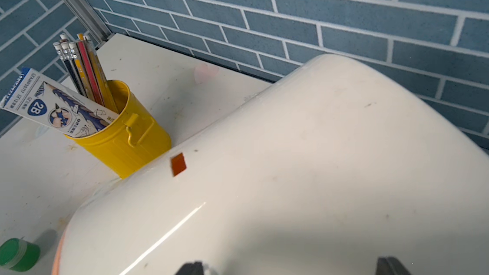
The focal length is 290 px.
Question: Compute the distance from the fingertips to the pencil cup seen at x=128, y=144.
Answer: roughly 14.2 inches

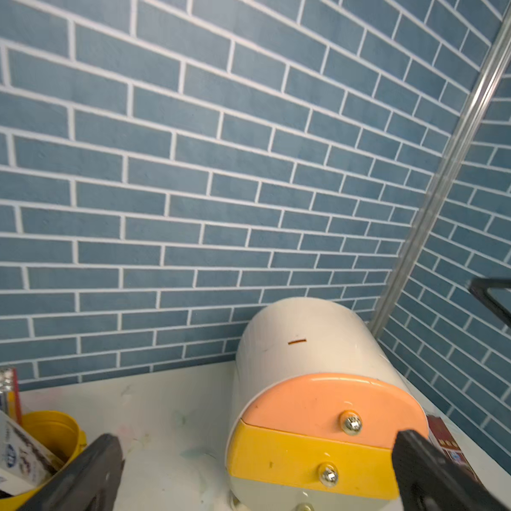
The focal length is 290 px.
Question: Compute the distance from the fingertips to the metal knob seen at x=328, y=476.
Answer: roughly 12.0 inches

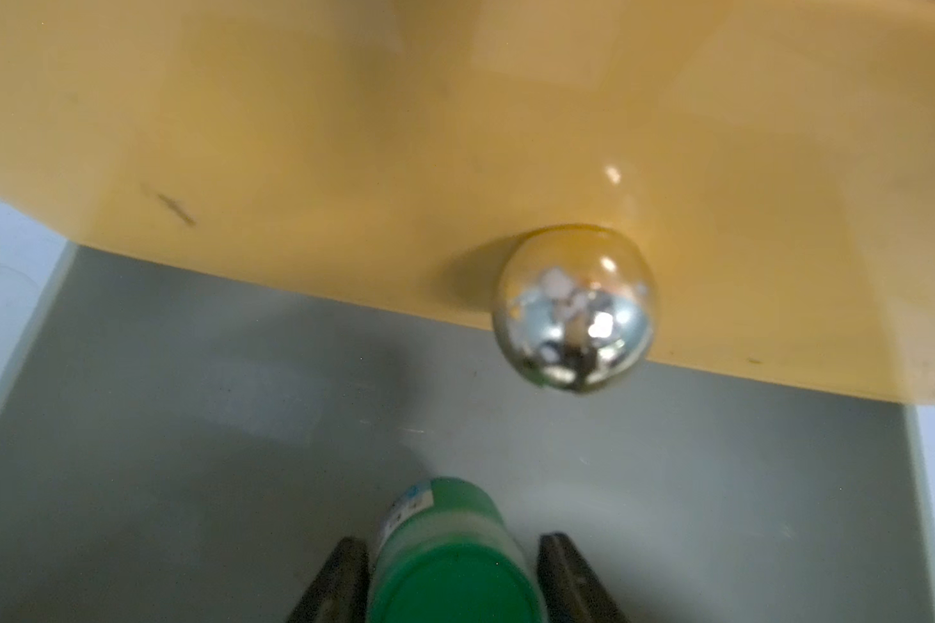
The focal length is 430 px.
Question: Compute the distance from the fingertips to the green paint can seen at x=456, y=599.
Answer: roughly 0.8 inches

